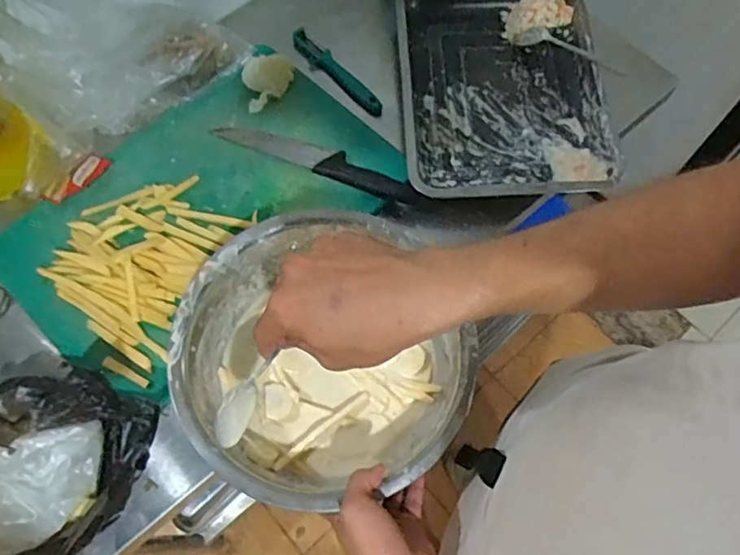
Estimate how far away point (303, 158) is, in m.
0.72
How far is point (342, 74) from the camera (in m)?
0.78
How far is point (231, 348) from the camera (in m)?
0.52
